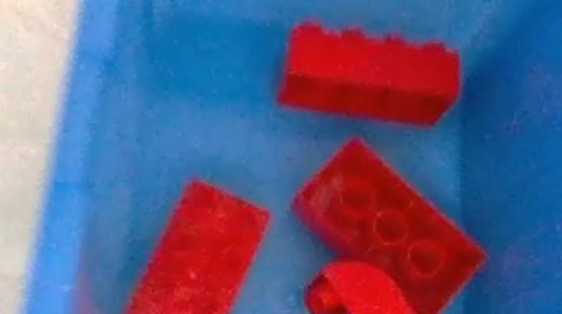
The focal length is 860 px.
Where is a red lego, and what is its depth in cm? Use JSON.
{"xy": [183, 297], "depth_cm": 28.6}
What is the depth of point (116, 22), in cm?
22.3
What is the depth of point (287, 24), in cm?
34.0
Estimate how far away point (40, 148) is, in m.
0.32
